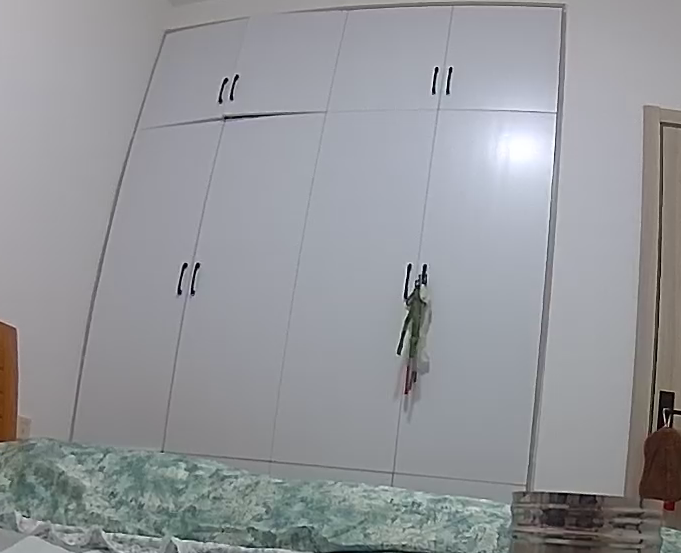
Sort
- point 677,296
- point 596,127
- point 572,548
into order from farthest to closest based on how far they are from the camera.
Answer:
point 596,127 → point 677,296 → point 572,548

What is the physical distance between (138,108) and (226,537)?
2378mm

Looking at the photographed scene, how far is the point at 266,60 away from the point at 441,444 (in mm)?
1722

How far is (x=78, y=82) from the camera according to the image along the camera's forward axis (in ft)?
8.895

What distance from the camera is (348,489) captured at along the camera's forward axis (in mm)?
1267

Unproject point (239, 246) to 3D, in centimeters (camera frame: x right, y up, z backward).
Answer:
(-36.8, 11.9, -272.9)

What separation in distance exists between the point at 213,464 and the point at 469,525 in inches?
23.82

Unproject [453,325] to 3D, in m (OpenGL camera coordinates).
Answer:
(0.365, -0.158, -2.405)

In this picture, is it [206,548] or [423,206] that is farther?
[423,206]

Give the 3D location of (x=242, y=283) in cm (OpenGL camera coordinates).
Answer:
(-35.0, -1.7, -267.5)

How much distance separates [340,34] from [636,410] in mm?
1855

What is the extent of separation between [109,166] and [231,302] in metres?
0.850

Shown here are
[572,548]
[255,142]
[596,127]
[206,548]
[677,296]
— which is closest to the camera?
[572,548]

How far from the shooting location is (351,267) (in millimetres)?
2572

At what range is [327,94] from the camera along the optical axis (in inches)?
112.30

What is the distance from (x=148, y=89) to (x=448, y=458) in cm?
204.4

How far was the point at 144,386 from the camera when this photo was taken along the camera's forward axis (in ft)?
8.738

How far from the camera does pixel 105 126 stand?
9.532 feet

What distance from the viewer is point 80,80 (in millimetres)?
2711

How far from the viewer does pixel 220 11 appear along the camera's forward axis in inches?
125.28

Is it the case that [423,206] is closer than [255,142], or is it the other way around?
[423,206]

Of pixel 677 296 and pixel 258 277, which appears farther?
pixel 258 277

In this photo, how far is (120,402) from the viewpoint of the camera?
2.676 m
